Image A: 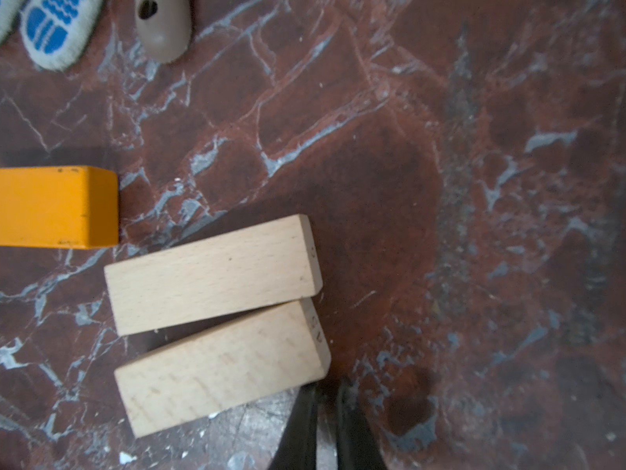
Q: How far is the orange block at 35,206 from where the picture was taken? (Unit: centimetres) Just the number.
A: 10.5
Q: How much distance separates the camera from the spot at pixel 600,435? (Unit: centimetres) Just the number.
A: 8.0
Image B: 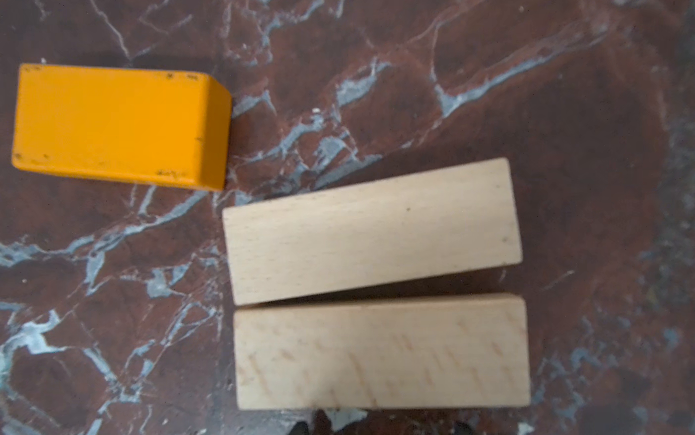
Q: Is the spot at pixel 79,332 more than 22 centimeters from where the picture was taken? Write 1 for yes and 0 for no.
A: 0
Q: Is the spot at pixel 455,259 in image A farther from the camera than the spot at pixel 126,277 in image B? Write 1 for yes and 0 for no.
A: 0
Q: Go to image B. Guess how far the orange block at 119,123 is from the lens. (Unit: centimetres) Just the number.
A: 10.2
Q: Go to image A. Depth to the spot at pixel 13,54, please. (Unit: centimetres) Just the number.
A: 12.3
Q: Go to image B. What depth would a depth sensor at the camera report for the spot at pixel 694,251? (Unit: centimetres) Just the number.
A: 8.3
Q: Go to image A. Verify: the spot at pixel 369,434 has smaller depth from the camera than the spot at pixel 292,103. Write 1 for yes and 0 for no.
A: 1
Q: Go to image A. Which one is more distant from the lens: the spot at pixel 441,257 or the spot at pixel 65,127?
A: spot at pixel 65,127
